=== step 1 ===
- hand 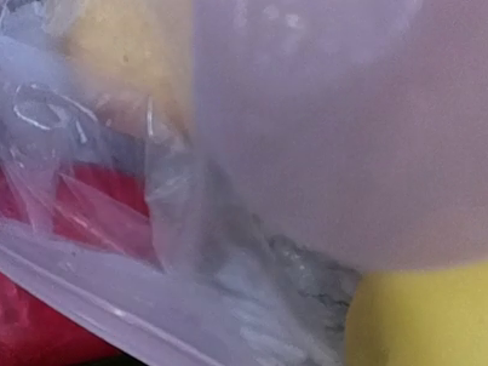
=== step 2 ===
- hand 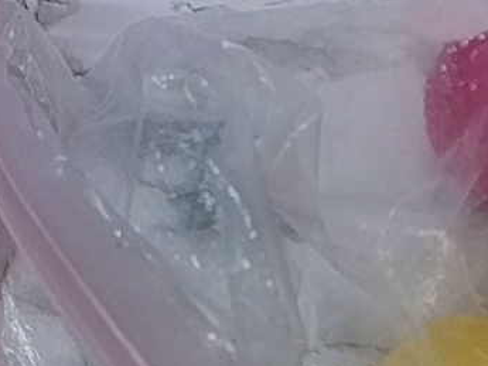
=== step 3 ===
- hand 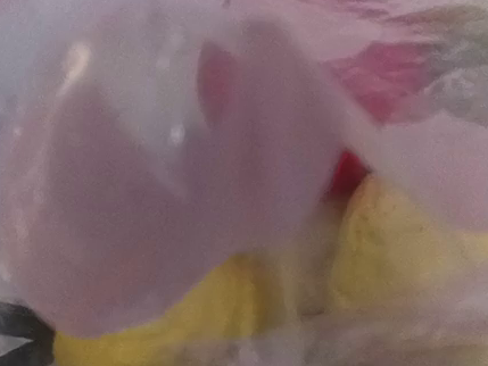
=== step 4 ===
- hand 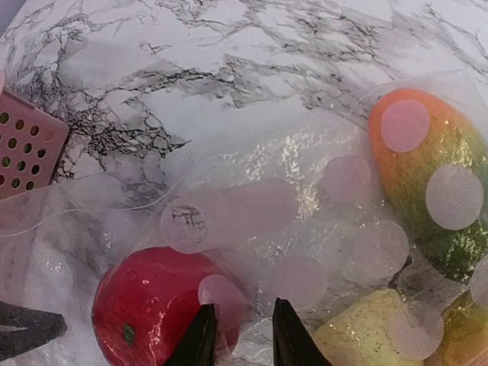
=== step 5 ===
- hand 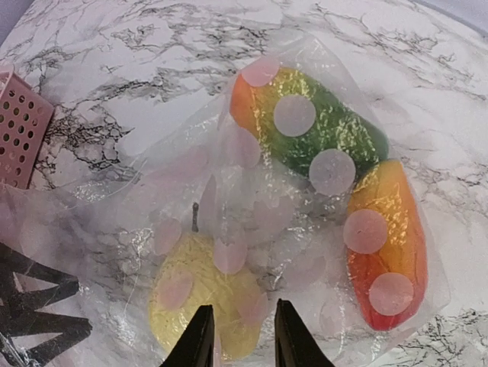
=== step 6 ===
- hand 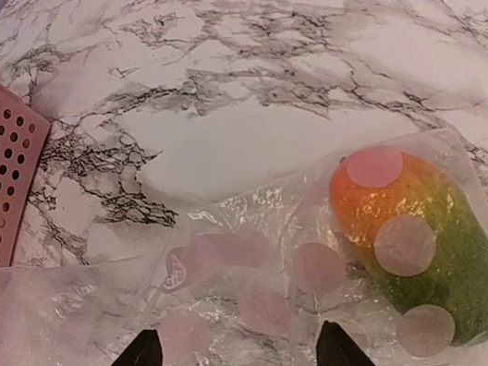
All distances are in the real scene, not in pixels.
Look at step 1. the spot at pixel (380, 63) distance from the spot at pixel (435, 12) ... 0.029 m.
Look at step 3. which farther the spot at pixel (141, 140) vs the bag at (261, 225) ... The spot at pixel (141, 140).
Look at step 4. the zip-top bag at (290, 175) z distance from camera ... 0.155 m.
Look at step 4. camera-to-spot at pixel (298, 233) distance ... 0.146 m.
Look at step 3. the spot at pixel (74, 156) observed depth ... 0.191 m.
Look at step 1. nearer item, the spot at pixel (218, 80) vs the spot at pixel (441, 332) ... The spot at pixel (441, 332).
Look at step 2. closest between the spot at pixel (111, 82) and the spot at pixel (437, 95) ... The spot at pixel (437, 95).
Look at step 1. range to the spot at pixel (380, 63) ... 0.130 m.
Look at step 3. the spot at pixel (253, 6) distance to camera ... 0.185 m.
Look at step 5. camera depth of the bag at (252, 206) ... 0.195 m.
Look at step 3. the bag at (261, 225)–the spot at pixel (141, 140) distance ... 0.075 m.
